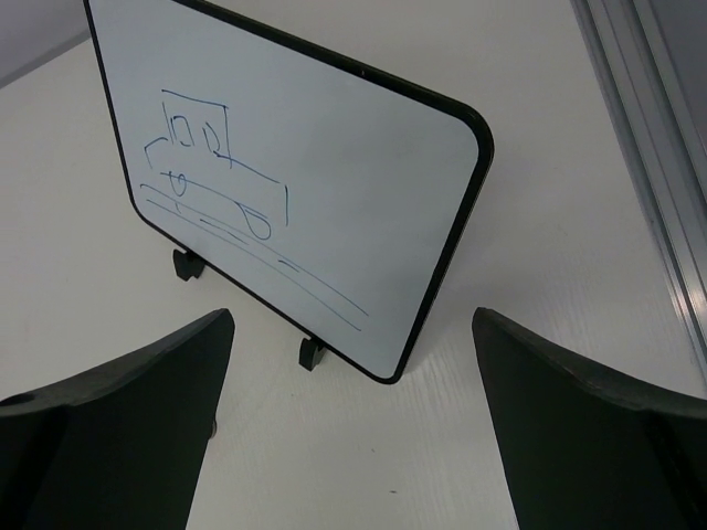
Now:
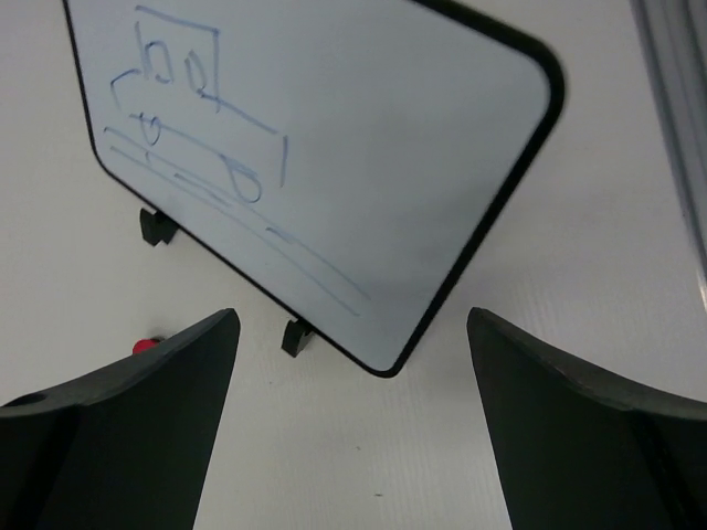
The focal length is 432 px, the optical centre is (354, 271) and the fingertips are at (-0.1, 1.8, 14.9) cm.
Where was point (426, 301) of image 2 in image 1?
[414, 313]
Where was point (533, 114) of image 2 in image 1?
[470, 163]
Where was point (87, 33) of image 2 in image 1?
[124, 110]
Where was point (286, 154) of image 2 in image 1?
[288, 199]
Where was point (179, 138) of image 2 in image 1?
[201, 190]
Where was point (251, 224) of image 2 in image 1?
[265, 258]
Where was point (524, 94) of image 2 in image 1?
[461, 148]
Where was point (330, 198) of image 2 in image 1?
[327, 233]
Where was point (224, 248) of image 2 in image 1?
[245, 279]
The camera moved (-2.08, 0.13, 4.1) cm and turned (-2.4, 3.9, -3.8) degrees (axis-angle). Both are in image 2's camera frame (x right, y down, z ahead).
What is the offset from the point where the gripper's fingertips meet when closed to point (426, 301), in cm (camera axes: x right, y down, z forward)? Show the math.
Same point in image 1: (414, 313)
Lens distortion: small
Corrected for the turn = (414, 313) rotated by (2.4, -3.9, 3.8) degrees = (382, 297)
Disparity in x = 382 − 426 = -44 px
Pixels from centre = 382 − 354 = 28 px
Depth = (focal length × move right − pixels from centre × move ahead) / disparity = (432 × (-2.08) − 28 × 4.1) / (-44) = (-898.56 − 114.8) / (-44) = -1013.36 / (-44) = 23.0 cm
Right of the camera = (x − centre x) × depth / focal length = (426 − 354) × 23.0 / 432 = 3.8 cm
Down from the camera = (y − centre y) × depth / focal length = (301 − 271) × 23.0 / 432 = 1.6 cm
Offset = (right, down, depth) − fingertips = (3.8, 1.6, 23.0) − (-0.1, 1.8, 14.9) = (3.9, -0.2, 8.1) cm
Would the fingertips close on that exact spot? no
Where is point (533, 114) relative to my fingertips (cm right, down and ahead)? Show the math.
Same point in image 1: (470, 163)
Lens distortion: small
Corrected for the turn = (470, 163) rotated by (2.4, -3.9, 3.8) degrees = (448, 152)
Disparity in x = 448 − 533 = -85 px
Pixels from centre = 448 − 354 = 94 px
Depth = (focal length × move right − pixels from centre × move ahead) / disparity = (432 × (-2.08) − 94 × 4.1) / (-85) = (-898.56 − 385.4) / (-85) = -1283.96 / (-85) = 15.1 cm
Right of the camera = (x − centre x) × depth / focal length = (533 − 354) × 15.1 / 432 = 6.3 cm
Down from the camera = (y − centre y) × depth / focal length = (114 − 271) × 15.1 / 432 = -5.5 cm
Offset = (right, down, depth) − fingertips = (6.3, -5.5, 15.1) − (-0.1, 1.8, 14.9) = (6.4, -7.3, 0.2) cm
Would the fingertips close on that exact spot? no
